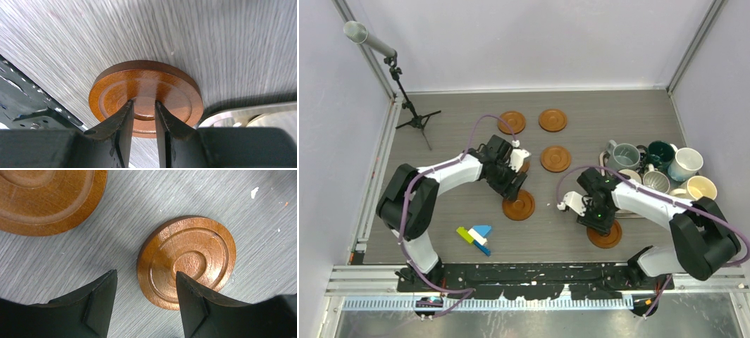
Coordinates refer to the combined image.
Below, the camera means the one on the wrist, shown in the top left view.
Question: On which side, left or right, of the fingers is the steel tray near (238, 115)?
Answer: right

